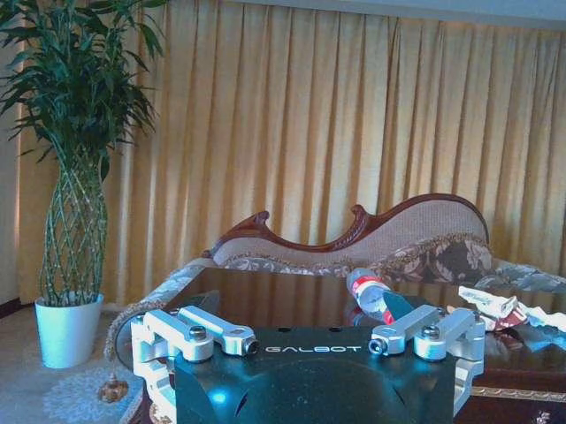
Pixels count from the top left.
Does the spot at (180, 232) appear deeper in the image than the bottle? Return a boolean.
True

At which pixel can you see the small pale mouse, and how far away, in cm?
I don't see the small pale mouse anywhere in the frame.

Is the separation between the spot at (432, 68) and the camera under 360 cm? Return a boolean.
True

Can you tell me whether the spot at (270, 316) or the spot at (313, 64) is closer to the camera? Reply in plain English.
Measured from the camera, the closer of the spot at (270, 316) and the spot at (313, 64) is the spot at (270, 316).

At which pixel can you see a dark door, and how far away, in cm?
The camera can't see the dark door from here.

